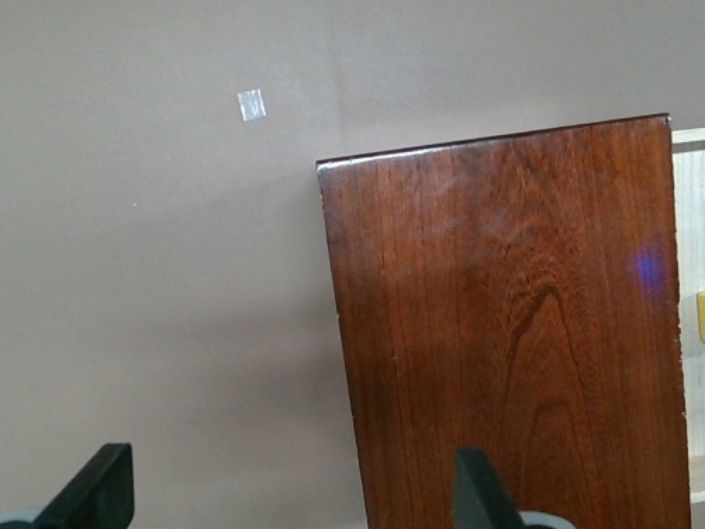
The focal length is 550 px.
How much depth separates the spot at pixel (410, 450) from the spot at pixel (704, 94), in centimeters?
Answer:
18.6cm.
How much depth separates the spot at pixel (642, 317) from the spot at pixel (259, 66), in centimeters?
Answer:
15.0cm.
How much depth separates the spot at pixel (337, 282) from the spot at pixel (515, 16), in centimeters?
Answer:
18.1cm.
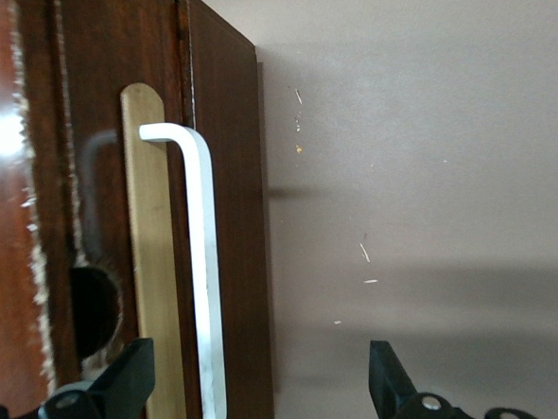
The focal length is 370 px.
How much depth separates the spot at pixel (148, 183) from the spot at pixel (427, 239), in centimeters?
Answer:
10.6cm.
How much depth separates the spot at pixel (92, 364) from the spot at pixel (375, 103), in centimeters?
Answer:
13.8cm.
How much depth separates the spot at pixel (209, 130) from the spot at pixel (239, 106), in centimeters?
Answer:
4.6cm.
